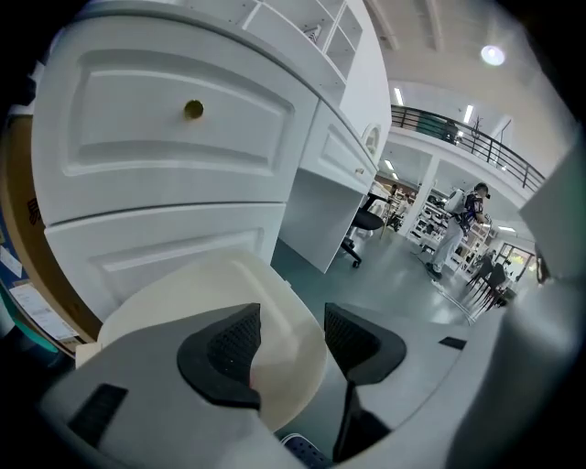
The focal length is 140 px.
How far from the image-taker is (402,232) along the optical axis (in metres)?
3.623

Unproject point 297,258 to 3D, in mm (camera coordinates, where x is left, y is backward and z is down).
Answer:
(-30, -1084, 199)

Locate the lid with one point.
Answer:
[206,286]

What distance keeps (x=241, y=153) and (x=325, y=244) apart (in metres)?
0.856

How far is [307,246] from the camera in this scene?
3.517ft

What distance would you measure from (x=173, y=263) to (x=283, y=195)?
9.00 inches

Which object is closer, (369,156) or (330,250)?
(369,156)

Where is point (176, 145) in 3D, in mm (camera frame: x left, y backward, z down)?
(129, -109, -98)

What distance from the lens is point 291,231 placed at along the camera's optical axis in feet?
3.788

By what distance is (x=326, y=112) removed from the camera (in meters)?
0.225

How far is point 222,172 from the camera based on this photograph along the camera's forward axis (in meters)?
0.166

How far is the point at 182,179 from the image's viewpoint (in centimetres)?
13.3

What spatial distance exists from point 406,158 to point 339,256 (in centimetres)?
531.3

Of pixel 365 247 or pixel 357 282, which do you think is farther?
pixel 365 247

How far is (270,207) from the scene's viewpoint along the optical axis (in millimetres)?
263

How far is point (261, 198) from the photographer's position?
23.7 centimetres

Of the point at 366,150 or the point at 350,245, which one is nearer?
the point at 366,150

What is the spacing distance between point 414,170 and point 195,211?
6.413 m
